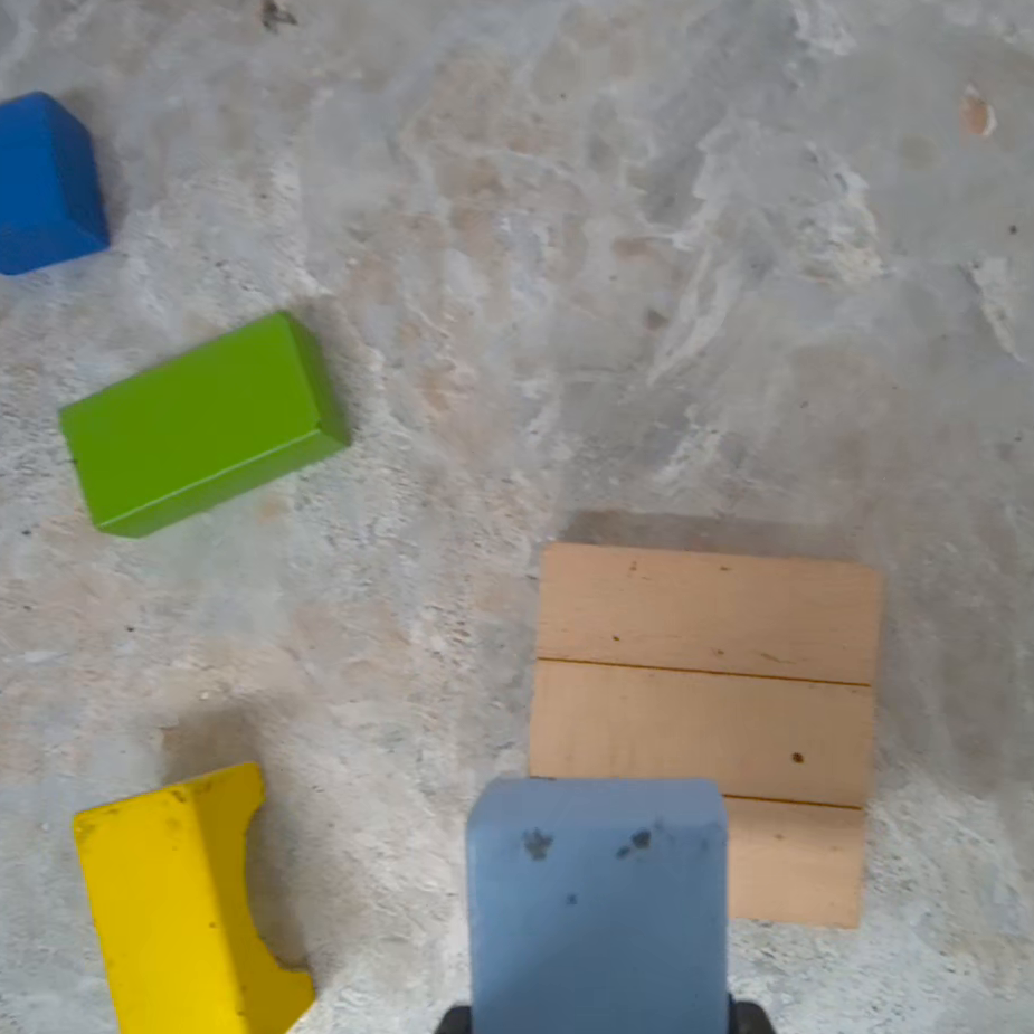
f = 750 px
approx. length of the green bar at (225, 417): 6.2cm.
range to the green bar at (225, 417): 17.6cm.
